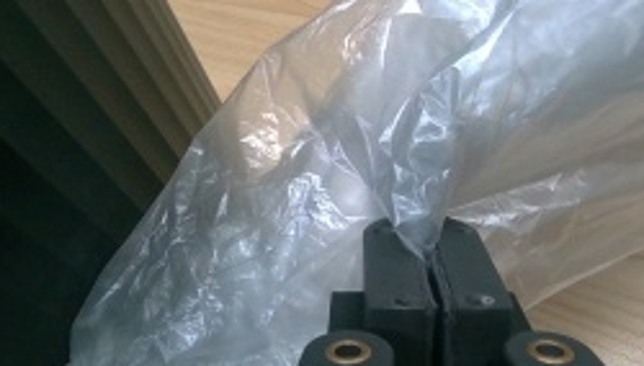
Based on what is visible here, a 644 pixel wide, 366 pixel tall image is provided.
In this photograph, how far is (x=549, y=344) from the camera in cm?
6.8

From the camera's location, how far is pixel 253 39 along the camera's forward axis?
0.869 feet

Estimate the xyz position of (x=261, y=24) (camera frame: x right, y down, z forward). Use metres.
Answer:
(-0.027, -0.073, 0.271)

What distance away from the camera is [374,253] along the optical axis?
93mm

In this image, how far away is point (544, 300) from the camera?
0.479 ft

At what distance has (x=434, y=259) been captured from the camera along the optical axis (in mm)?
93

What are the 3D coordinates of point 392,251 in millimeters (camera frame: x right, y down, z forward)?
(12, 12, 94)

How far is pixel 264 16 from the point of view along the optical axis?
0.274 metres

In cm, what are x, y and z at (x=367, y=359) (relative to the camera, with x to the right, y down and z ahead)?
(0.6, 2.2, 6.8)

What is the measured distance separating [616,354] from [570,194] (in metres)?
0.050

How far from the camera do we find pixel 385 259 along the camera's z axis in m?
0.091

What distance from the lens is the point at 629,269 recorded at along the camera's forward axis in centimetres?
14.4

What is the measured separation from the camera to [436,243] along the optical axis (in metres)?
0.098
